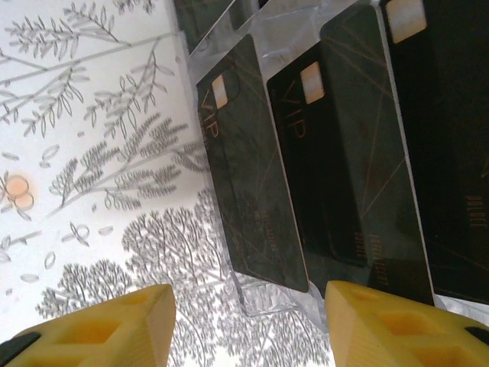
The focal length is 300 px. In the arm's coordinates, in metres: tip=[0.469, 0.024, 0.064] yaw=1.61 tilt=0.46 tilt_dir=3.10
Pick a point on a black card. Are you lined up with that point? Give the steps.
Black card: at (243, 154)
Spot straight below the gripper: (246, 266)
Gap right in the image ≈ 0.000 m
Gap up in the image ≈ 0.048 m
Image right, in the arm's axes = (cos(yaw), sin(yaw)) = (cos(1.61), sin(1.61)) = (-0.039, 0.999)
Image up, in the arm's axes = (-sin(yaw), cos(yaw)) = (-0.999, -0.039)
Move = gap right * image right + gap up * image up = 0.000 * (-0.039, 0.999) + 0.048 * (-0.999, -0.039) = (-0.048, -0.002) m
New position = tip + move = (0.469, 0.024) + (-0.048, -0.002) = (0.421, 0.022) m
Length of the move = sqrt((-0.048)^2 + (-0.002)^2) = 0.048 m
Lined up (within 0.02 m)? 0.048 >= 0.02, so no
